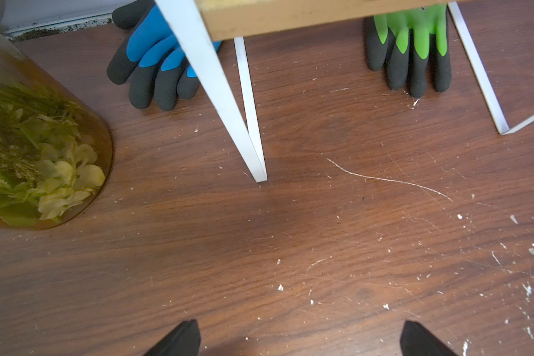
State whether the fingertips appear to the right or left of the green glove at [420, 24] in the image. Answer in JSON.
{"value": "left"}
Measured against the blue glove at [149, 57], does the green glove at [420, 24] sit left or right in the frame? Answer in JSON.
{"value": "right"}
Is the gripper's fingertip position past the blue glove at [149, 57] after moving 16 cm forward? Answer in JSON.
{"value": false}
